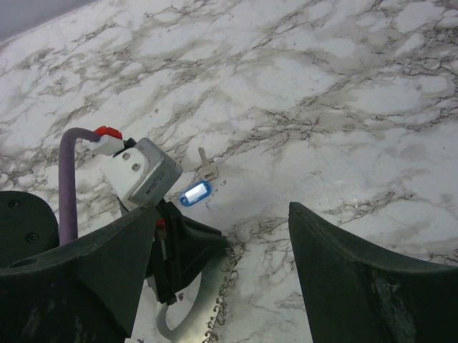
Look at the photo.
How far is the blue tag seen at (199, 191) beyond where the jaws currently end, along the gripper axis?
I'd say 14.9cm.
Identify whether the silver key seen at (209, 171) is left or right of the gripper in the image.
Left!
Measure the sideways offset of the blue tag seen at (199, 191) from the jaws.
About 3.7cm left.
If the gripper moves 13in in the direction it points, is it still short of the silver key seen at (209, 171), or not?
no
